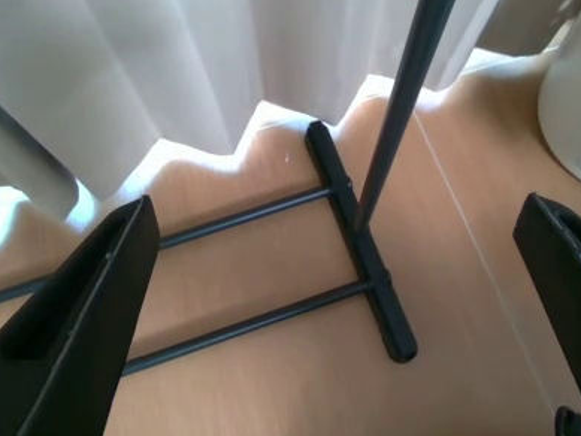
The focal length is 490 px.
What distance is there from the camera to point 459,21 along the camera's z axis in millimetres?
696

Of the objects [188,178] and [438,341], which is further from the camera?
[188,178]

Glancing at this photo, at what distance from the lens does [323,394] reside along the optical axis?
0.70 metres

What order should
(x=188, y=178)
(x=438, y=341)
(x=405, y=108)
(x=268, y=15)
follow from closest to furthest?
1. (x=405, y=108)
2. (x=268, y=15)
3. (x=438, y=341)
4. (x=188, y=178)

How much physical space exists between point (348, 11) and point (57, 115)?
1.184 ft

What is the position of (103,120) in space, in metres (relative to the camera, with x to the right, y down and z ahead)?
(-0.246, -0.129, 0.654)

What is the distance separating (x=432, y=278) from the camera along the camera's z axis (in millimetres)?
757

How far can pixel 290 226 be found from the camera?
792mm

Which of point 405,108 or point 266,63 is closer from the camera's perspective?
point 405,108

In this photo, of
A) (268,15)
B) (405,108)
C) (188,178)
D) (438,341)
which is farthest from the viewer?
(188,178)

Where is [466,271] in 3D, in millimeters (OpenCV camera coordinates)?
(276, 83, 762)

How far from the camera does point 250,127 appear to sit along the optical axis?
854 millimetres

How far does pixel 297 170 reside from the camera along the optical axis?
0.83 metres

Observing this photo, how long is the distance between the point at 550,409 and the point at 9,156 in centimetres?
79.4

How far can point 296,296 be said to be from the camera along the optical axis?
75.0 cm

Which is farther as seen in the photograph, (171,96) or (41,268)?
(41,268)

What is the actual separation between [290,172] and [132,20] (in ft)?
1.22

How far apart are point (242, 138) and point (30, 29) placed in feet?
1.33

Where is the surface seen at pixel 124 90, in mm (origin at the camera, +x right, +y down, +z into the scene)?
(-219, -168, 656)

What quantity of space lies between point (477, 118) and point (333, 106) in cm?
27.5

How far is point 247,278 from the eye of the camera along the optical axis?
0.76 m

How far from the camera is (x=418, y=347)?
2.361ft

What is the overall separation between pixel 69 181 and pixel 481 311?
2.099ft
